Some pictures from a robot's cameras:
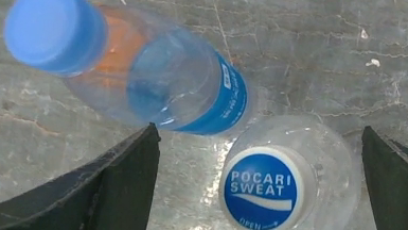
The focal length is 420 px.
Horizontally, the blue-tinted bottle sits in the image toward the left.
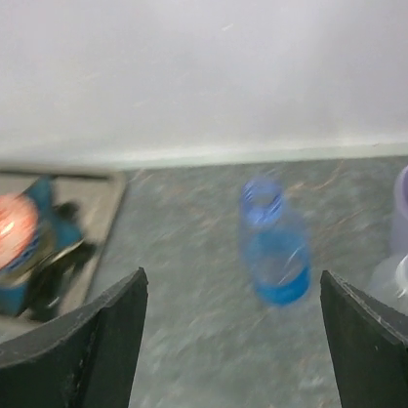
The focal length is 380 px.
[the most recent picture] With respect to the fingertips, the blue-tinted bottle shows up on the right side of the frame.
